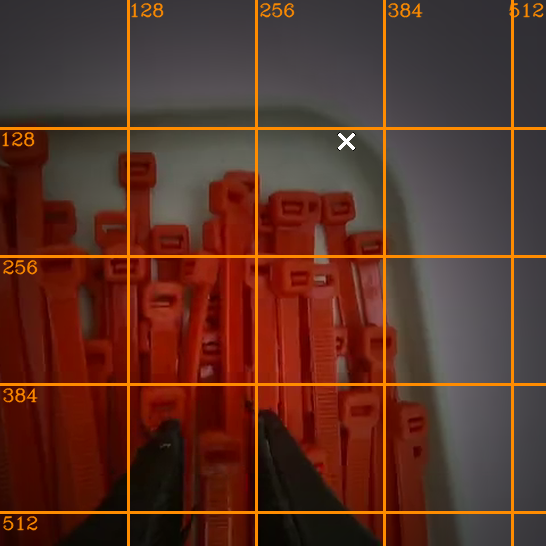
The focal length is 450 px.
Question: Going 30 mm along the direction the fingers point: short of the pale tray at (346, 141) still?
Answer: yes

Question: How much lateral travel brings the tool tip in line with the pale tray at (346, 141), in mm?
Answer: Looks like 34 mm right.

